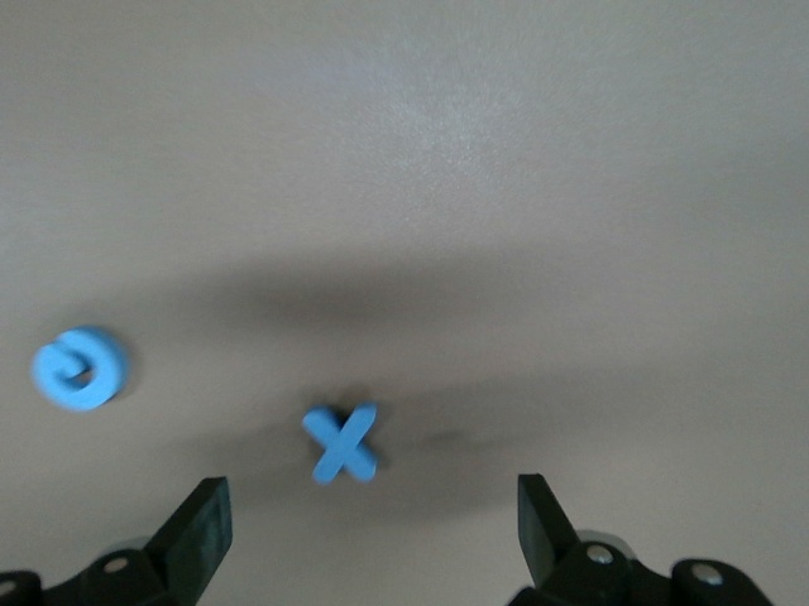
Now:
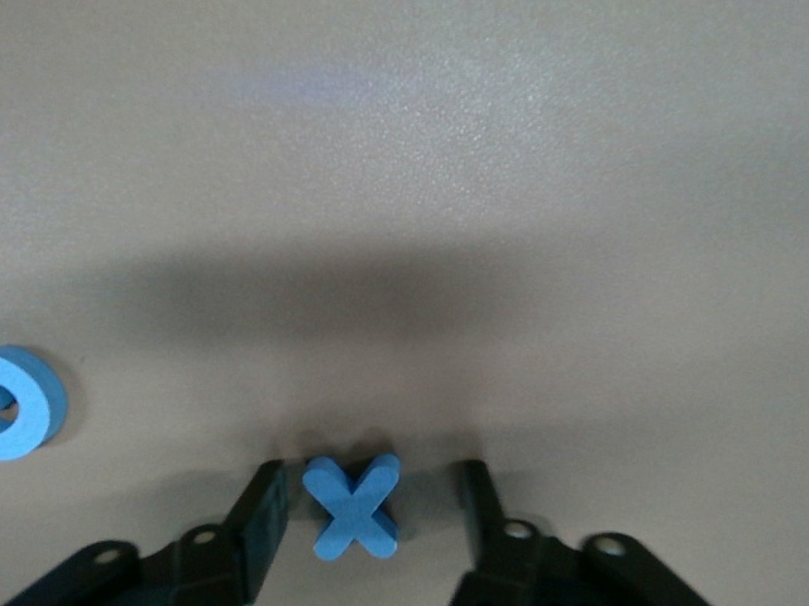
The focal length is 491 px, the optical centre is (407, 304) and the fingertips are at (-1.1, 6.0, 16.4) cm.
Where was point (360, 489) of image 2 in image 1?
[345, 429]
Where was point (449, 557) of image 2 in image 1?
[417, 478]
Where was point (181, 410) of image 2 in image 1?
[219, 375]
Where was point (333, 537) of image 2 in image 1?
[326, 465]
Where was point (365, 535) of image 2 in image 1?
[351, 464]
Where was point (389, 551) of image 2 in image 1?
[370, 475]
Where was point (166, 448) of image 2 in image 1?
[204, 403]
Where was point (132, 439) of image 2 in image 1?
[177, 396]
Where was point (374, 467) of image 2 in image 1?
[357, 412]
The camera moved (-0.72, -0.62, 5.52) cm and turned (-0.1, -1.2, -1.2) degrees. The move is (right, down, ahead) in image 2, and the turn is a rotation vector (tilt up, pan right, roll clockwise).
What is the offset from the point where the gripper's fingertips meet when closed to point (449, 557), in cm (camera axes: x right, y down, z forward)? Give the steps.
In image 1: (417, 478)
Lens distortion: small
With the camera's turn undone = (417, 478) rotated by (0.1, 1.2, 1.2) degrees = (424, 477)
Parallax in y = 477 - 557 = -80 px
Pixels from centre = 477 - 304 = 173 px
Depth = (focal length * move down - pixels from centre * move ahead) / parallax = (491 * (-0.62) - 173 * 5.52) / (-80) = (-304.42 - 954.96) / (-80) = -1259.38 / (-80) = 15.7 cm
Right of the camera = (x - centre x) * depth / focal length = (449 - 407) * 15.7 / 491 = 1.3 cm
Down from the camera = (y - centre y) * depth / focal length = (557 - 304) * 15.7 / 491 = 8.1 cm
From the fingertips = (right, down, depth) - fingertips = (1.3, 8.1, 15.7) - (-1.1, 6.0, 16.4) = (2.4, 2.1, -0.7) cm
Would closing now pinch that exact spot? no
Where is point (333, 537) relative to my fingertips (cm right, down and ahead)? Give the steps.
In image 1: (326, 465)
Lens distortion: small
With the camera's turn undone = (326, 465) rotated by (0.1, 1.2, 1.2) degrees = (333, 462)
Parallax in y = 462 - 537 = -75 px
Pixels from centre = 462 - 304 = 158 px
Depth = (focal length * move down - pixels from centre * move ahead) / parallax = (491 * (-0.62) - 158 * 5.52) / (-75) = (-304.42 - 872.16) / (-75) = -1176.58 / (-75) = 15.7 cm
Right of the camera = (x - centre x) * depth / focal length = (333 - 407) * 15.7 / 491 = -2.4 cm
Down from the camera = (y - centre y) * depth / focal length = (537 - 304) * 15.7 / 491 = 7.5 cm
From the fingertips = (right, down, depth) - fingertips = (-2.4, 7.5, 15.7) - (-1.1, 6.0, 16.4) = (-1.3, 1.5, -0.7) cm
Would closing now pinch that exact spot? maybe
